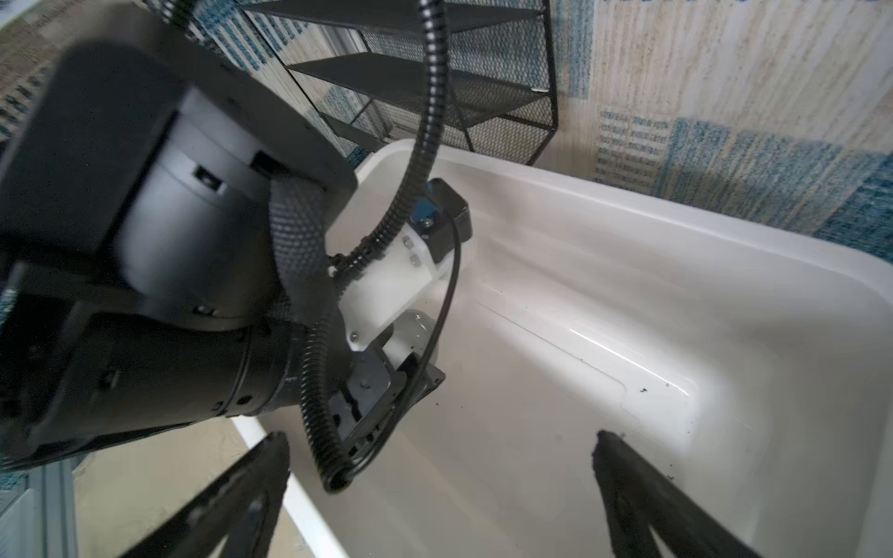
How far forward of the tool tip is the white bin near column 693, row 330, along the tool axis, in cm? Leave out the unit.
11.2
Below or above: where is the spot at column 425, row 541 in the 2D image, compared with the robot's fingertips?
below
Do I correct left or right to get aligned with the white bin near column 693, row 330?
right
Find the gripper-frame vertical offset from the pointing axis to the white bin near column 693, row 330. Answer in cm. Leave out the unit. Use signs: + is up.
-4.1
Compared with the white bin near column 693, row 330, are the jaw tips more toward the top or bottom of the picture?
bottom
